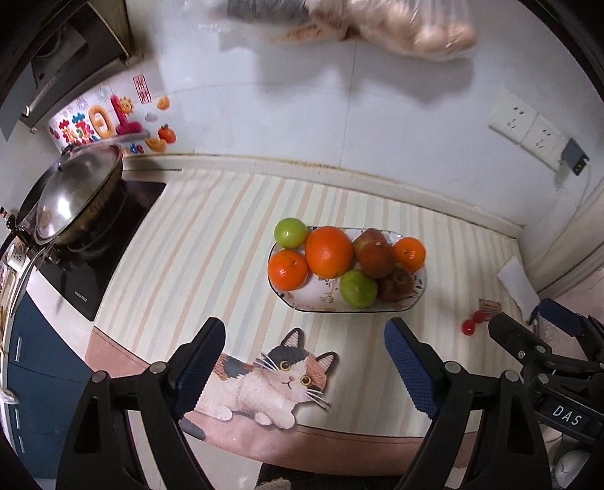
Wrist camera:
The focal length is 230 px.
Is the spot at <468, 110> more distant from the camera than 0.6m? Reply YES or NO.
NO
Estimate the distance from the camera to the stove at <113, 241>.
0.424m
Report the depth value at the spot at <152, 154>.
0.528m
In this picture, how far from the camera is the plate at <418, 290>?
0.360m
the depth at the desk at <211, 241>?
0.433m
How far does the camera sit from the wall at <302, 113>?
0.377m
How far into the scene is the spot at <212, 273>, counting from the camera?
0.399m
